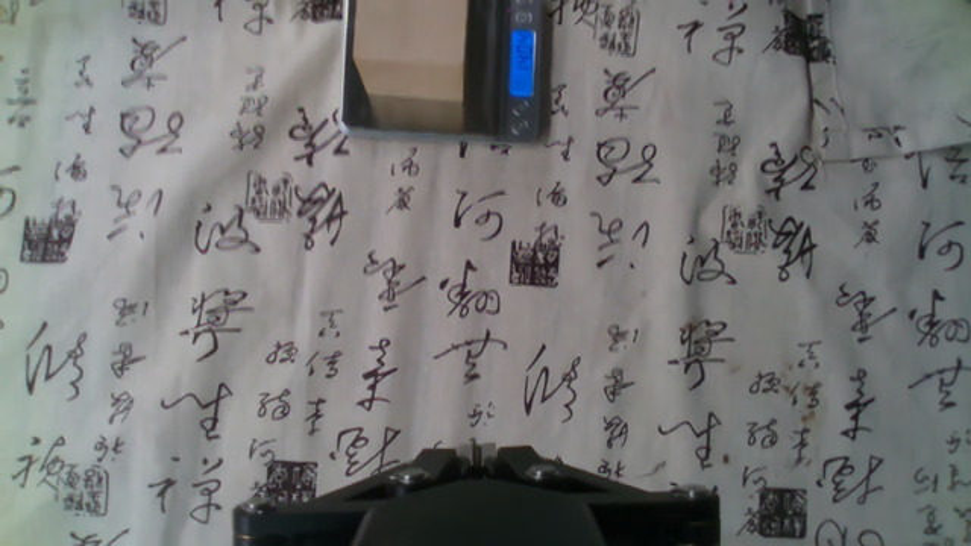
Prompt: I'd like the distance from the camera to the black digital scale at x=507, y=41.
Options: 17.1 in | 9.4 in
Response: 17.1 in

